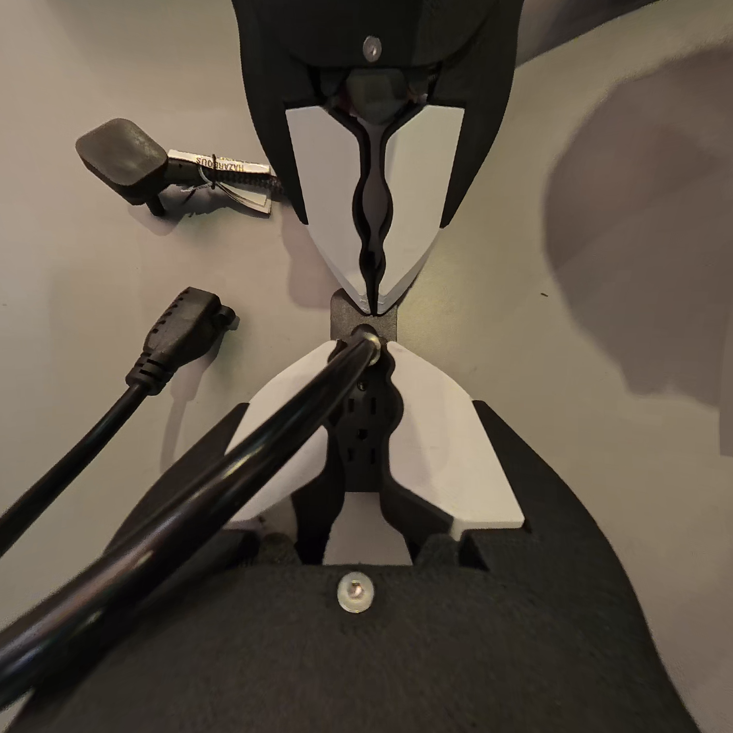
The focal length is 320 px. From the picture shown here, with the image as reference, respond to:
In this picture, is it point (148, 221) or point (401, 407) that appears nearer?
point (401, 407)

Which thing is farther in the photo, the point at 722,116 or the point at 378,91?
the point at 722,116

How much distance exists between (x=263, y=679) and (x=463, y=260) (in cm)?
21.0

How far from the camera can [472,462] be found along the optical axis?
0.076 metres

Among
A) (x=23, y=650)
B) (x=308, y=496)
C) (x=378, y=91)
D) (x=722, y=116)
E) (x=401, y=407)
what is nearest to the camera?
(x=23, y=650)

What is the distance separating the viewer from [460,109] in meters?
0.113

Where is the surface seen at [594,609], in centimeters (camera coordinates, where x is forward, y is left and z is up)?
(5.1, -3.6, -3.9)

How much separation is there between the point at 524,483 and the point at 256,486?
57mm

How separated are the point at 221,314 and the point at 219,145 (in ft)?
0.370

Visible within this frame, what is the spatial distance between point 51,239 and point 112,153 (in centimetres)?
9.2

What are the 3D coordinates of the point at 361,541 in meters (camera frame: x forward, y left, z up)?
(0.209, 0.003, -0.115)

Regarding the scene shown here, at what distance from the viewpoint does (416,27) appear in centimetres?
9.8

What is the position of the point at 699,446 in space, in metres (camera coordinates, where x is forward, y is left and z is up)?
(0.202, -0.210, -0.051)

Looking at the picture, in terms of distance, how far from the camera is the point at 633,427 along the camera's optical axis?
203 mm

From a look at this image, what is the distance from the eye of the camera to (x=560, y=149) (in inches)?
7.92

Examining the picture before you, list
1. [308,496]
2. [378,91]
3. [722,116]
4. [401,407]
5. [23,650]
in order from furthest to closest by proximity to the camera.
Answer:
[722,116] → [378,91] → [401,407] → [308,496] → [23,650]

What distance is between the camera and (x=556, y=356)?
0.668 ft

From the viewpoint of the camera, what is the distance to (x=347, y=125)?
0.119m

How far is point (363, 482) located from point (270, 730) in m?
0.148

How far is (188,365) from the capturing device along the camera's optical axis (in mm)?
209

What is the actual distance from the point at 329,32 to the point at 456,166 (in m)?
0.058

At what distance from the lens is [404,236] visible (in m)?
0.143

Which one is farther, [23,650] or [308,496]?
[308,496]
